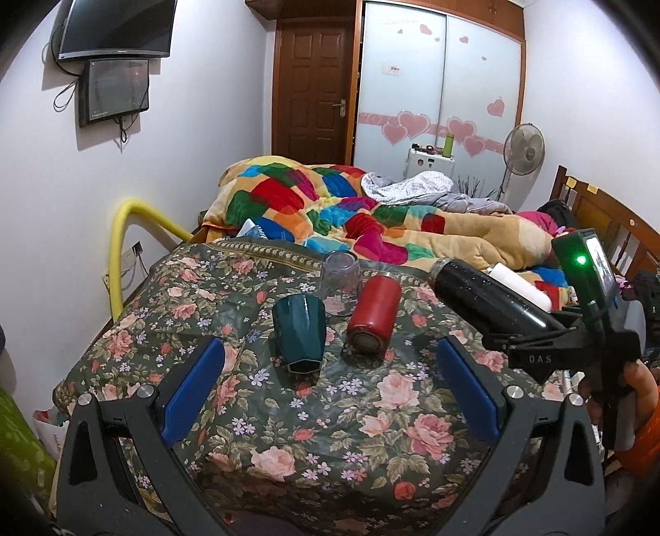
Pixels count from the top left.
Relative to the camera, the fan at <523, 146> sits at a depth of 127 centimeters.
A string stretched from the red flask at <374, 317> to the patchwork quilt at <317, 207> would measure 64 centimeters.
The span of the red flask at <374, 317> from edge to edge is 6 centimeters.
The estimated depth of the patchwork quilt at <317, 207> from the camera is 89 centimeters.
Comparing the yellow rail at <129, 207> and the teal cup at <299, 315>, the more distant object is the yellow rail.
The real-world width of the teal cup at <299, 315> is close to 6 centimeters.
